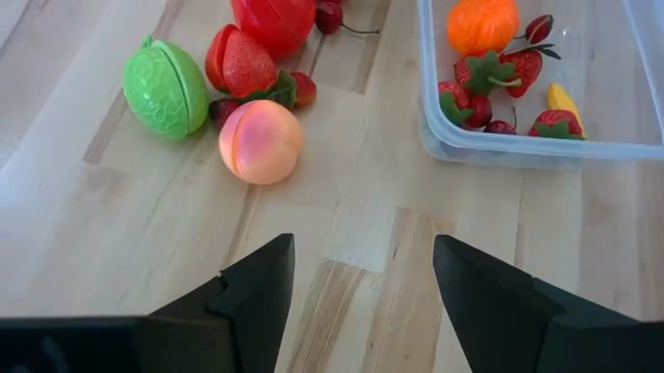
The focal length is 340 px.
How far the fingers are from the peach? 11.8 cm
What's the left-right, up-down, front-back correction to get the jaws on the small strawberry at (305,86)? Left: 3.2 cm, up: 4.3 cm, forward: 15.8 cm
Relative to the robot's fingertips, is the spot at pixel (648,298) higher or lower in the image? Lower
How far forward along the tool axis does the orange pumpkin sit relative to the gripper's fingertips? 17.5 cm
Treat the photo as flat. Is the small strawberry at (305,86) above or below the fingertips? Above
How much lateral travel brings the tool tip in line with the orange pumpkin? Right: 9.7 cm
